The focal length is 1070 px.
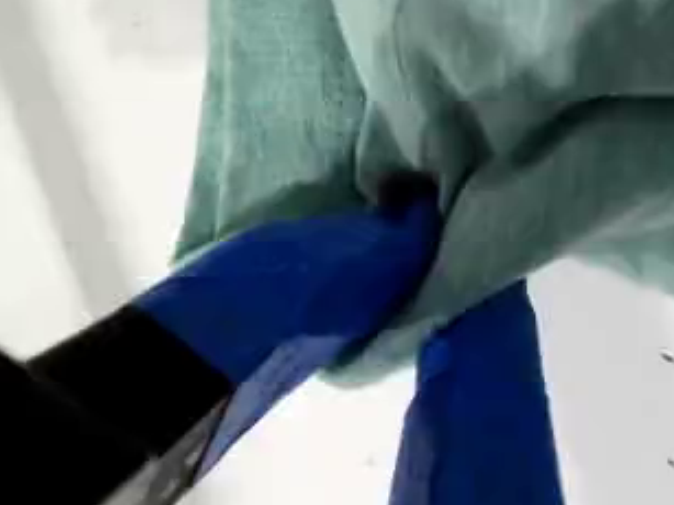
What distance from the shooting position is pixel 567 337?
200 mm

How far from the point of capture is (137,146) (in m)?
0.290

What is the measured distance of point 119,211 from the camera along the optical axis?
12.08 inches

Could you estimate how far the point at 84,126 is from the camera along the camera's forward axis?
0.987ft

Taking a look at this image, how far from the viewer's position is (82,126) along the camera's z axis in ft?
0.990

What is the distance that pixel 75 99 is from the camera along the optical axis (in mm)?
299

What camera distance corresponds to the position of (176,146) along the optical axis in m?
0.279

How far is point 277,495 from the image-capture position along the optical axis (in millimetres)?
296
